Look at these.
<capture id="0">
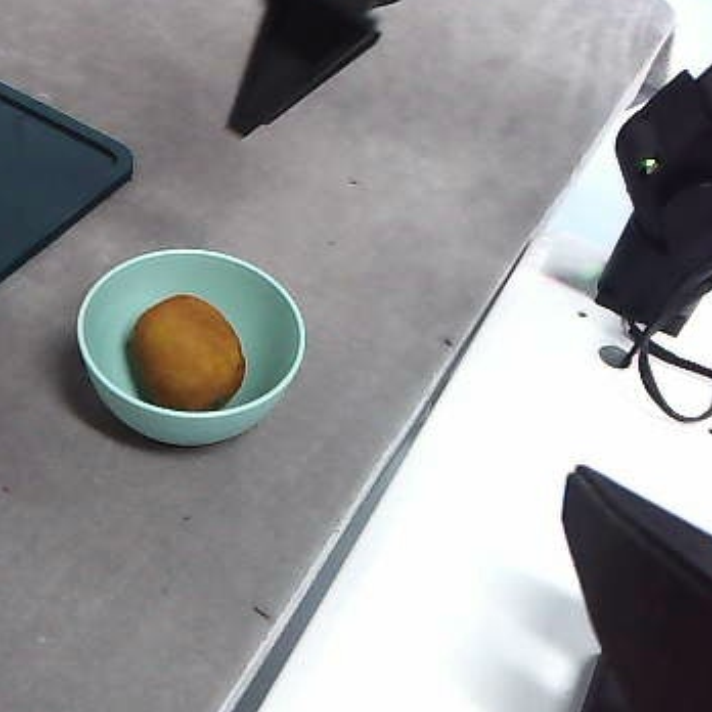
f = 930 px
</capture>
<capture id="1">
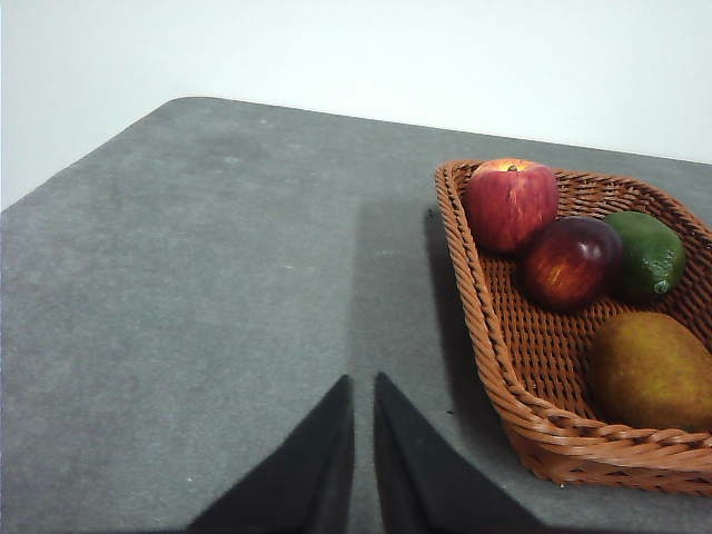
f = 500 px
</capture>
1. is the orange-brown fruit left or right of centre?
right
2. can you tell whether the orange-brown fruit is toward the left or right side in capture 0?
left
